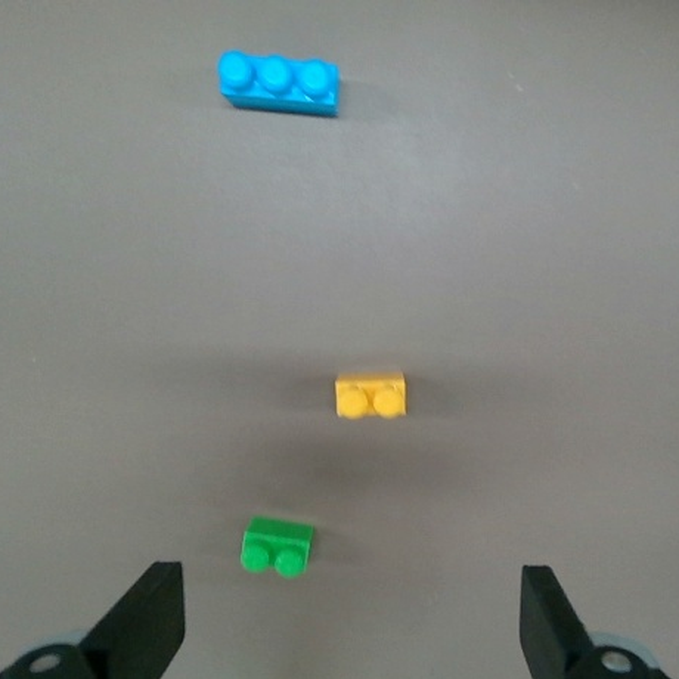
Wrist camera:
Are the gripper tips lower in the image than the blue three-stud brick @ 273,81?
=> Yes.
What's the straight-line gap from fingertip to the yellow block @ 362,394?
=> 35.0 centimeters.
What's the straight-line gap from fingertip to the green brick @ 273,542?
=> 40.5 centimeters.
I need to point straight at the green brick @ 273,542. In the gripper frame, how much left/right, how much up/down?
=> Left 10.2 centimeters, down 14.3 centimeters.
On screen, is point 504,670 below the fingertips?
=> Yes.
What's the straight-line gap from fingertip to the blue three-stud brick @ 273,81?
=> 41.4 centimeters.
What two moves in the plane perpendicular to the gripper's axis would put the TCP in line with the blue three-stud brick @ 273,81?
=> Left 8.4 centimeters, up 25.8 centimeters.
